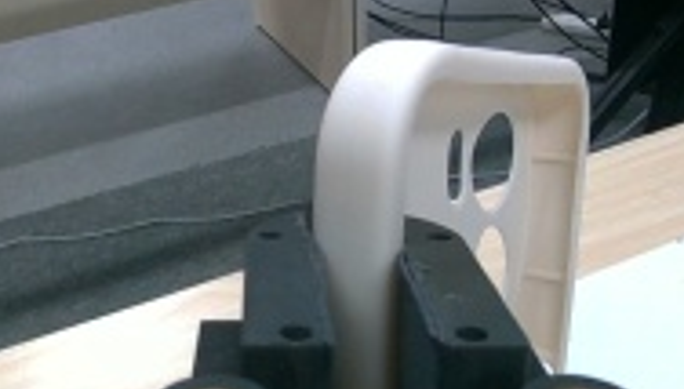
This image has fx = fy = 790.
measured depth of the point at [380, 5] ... 2.1m
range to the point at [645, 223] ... 0.4m
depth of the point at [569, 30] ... 1.8m
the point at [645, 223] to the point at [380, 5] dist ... 1.7m
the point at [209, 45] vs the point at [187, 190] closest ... the point at [187, 190]
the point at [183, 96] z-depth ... 1.9m
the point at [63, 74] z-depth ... 2.0m
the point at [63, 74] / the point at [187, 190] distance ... 0.7m
